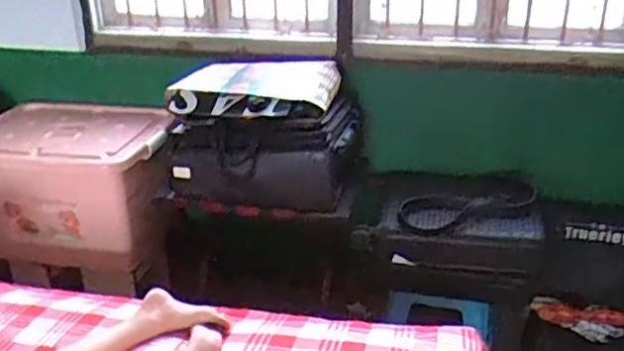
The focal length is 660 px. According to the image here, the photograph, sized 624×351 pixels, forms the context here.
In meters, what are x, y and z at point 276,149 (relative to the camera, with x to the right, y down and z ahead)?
(-0.096, -0.072, 1.792)

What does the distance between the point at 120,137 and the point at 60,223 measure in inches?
12.86

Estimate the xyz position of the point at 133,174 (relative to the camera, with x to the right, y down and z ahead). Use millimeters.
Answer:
(-538, -4, 1974)

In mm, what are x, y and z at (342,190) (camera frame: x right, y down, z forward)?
(86, 44, 1874)

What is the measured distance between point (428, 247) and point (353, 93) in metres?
0.553

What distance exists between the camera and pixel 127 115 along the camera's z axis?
2180mm

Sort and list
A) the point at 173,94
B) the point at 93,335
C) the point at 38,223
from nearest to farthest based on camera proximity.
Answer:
the point at 93,335 < the point at 173,94 < the point at 38,223

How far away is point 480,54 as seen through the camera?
2.113 metres

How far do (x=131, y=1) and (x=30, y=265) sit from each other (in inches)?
37.05

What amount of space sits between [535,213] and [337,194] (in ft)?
1.893

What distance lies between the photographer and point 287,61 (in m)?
1.948

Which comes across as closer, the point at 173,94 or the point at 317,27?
the point at 173,94

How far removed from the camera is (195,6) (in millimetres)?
2140

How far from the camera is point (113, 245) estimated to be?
2.043 meters

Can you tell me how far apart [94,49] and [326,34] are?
74.5 cm

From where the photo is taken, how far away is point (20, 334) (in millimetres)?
1504

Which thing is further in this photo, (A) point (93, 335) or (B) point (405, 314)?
(B) point (405, 314)

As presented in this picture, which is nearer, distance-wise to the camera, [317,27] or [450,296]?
[450,296]

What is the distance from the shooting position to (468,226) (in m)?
1.849

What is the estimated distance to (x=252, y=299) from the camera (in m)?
2.160

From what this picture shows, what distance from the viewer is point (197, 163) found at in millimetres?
1876

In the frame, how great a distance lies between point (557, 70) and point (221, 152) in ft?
3.258

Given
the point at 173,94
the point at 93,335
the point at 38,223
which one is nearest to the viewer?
the point at 93,335
